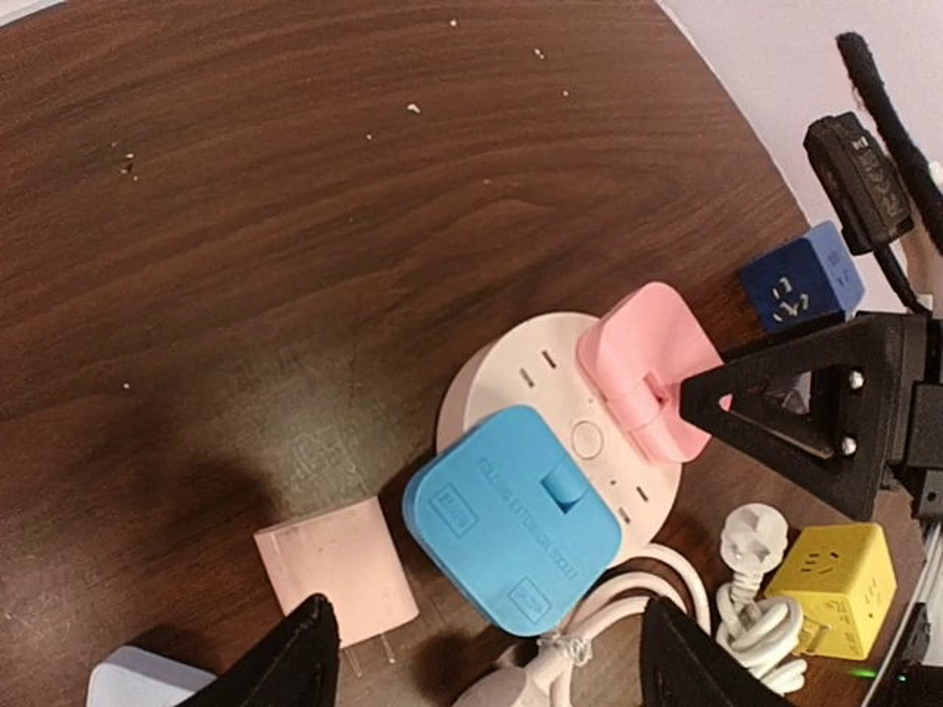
Say which of the navy cube socket near x=800, y=280 and the yellow cube socket near x=840, y=582 is closer to the gripper's fingertips. Format: JSON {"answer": "yellow cube socket"}
The round white socket near x=509, y=376 within 70 millimeters of the fingers' ends? Format: JSON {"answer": false}
Exercise: find the lateral displacement from the fingertips to the blue plug. Measure in mm. Format: JSON Count right as positive. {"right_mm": 6}
Distance, please: fingertips to the small pale pink adapter. Measure in mm. Format: JSON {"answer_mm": 65}
how far do I still have to push forward to be even with the blue plug
Measure in mm. Format: JSON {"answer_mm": 51}
